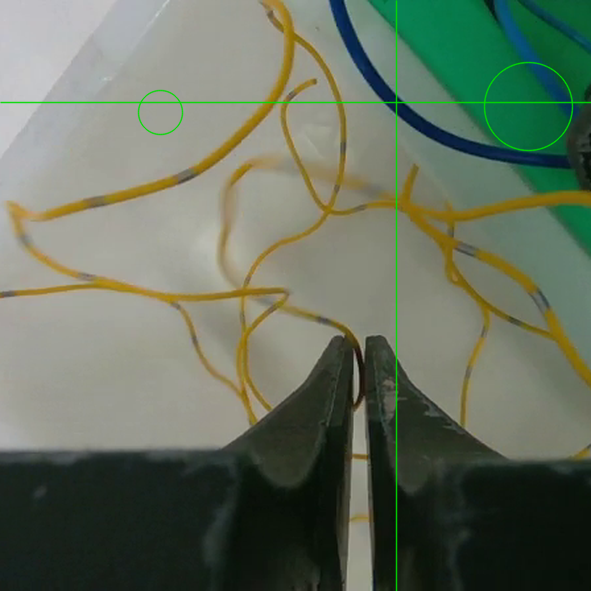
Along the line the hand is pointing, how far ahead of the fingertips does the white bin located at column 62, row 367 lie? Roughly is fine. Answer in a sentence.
Projected onto the approach axis, the distance from the fingertips to the white bin located at column 62, row 367 comes to 32 mm.
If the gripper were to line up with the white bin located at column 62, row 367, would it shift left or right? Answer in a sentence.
With the gripper as reference, the white bin located at column 62, row 367 sits to the left.
